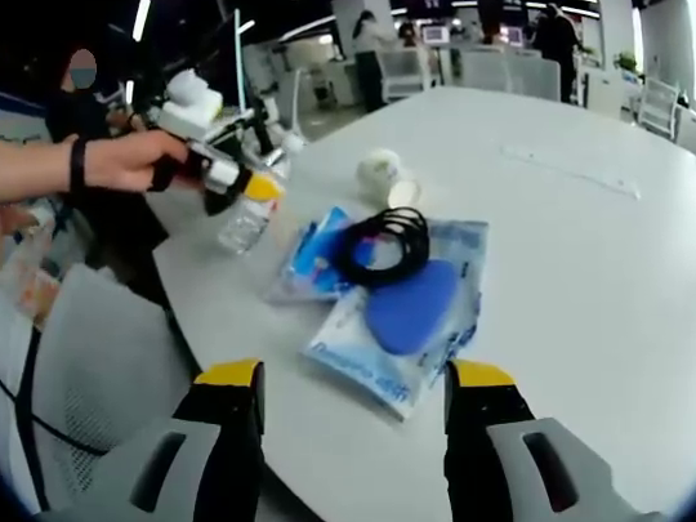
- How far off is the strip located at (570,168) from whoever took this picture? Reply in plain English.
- Maybe 13.7 inches.
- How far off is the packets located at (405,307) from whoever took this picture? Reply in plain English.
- Maybe 9.7 inches.
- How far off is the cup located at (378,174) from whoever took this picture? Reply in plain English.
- Maybe 13.9 inches.
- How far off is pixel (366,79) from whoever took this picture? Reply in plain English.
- Maybe 108.7 inches.
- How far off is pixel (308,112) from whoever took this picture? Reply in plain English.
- Maybe 159.4 inches.
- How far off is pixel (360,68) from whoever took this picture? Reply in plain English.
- Maybe 109.5 inches.
